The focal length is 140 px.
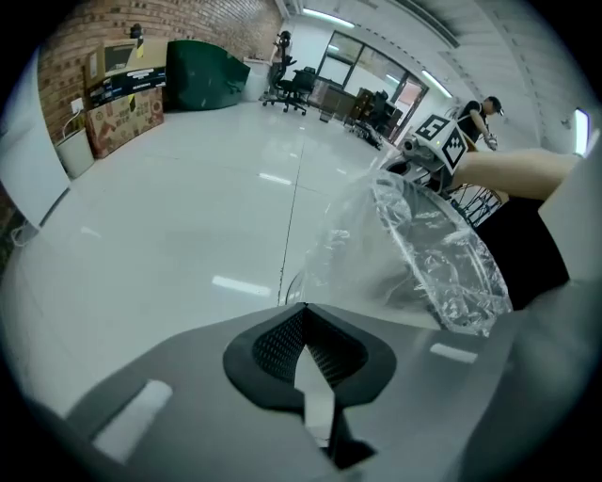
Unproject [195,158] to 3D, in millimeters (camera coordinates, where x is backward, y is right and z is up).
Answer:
(-508, -493, 355)

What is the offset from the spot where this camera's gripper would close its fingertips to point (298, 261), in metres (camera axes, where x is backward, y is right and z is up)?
(-0.281, -0.021, -0.016)

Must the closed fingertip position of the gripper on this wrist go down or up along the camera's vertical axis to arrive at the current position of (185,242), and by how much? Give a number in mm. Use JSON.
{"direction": "up", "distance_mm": 38}

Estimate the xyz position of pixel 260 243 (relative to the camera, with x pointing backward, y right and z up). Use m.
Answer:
(-0.384, -0.120, -0.019)

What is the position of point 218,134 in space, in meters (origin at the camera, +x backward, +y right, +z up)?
(-0.705, -0.534, 0.647)

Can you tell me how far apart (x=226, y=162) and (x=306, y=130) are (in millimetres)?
1081

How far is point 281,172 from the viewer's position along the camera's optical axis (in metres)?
0.624

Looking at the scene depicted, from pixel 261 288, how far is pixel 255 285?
0.056 feet

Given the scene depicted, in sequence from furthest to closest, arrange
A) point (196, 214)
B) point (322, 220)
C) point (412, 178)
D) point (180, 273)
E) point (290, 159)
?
point (290, 159) > point (322, 220) > point (196, 214) > point (180, 273) > point (412, 178)

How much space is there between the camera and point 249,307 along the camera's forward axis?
0.282m

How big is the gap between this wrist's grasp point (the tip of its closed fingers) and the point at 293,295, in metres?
0.240

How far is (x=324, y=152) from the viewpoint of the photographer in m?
0.978

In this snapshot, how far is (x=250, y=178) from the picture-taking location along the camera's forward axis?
21.00 inches

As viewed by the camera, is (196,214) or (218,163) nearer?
(196,214)

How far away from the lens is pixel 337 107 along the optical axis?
8.961ft

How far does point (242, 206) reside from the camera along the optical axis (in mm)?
438

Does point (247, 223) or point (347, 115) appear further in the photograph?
point (347, 115)

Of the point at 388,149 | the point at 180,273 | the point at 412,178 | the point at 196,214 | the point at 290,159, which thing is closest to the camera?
the point at 412,178

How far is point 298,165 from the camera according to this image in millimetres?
717

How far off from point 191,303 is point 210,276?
2.92 inches

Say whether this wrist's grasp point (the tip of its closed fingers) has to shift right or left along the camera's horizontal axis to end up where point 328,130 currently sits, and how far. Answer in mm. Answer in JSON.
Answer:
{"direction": "right", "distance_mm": 328}

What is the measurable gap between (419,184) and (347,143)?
161.4 cm

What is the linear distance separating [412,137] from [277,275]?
1.366 ft

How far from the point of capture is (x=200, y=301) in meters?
0.252

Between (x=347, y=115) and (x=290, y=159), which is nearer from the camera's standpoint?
(x=290, y=159)

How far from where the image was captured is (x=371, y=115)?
97.82 inches

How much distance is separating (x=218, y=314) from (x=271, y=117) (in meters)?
1.768
